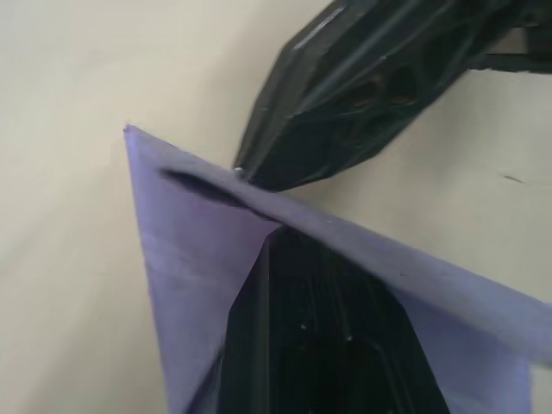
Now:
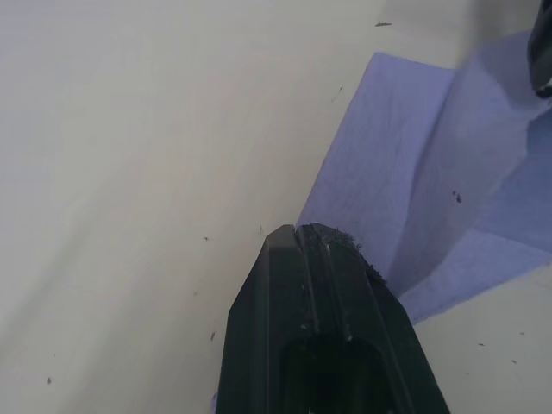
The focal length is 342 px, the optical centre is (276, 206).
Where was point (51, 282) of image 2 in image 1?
out of view
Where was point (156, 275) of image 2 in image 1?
out of view
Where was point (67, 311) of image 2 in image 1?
out of view
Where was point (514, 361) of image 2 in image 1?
out of view
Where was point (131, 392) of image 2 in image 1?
out of view
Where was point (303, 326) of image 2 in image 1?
on the gripper
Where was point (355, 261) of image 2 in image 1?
on the gripper
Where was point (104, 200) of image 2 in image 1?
out of view
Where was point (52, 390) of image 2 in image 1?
out of view
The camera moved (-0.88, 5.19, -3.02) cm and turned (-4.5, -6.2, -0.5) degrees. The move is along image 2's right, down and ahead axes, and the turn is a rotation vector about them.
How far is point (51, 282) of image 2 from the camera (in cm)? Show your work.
In image 1: out of view, so can't triangulate
Depth by eye ≈ 11.2 cm
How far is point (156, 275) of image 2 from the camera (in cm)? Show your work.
In image 1: out of view, so can't triangulate
Depth by eye ≈ 10.8 cm
